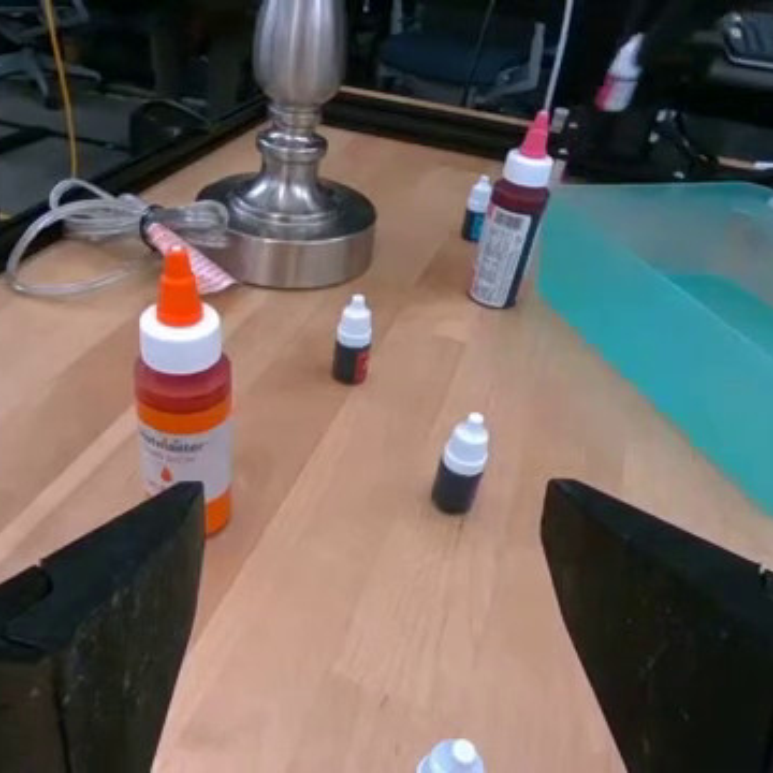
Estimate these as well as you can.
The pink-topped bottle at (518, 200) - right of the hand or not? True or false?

True.

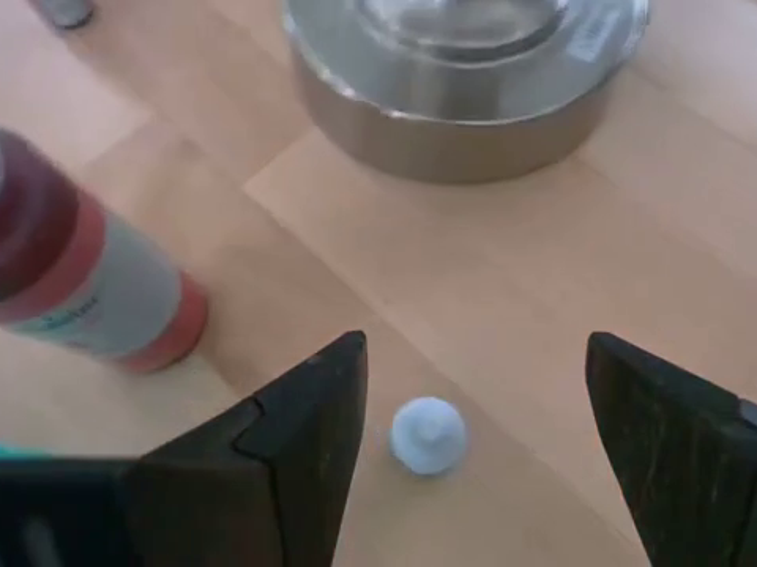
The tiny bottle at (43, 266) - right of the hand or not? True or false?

False.

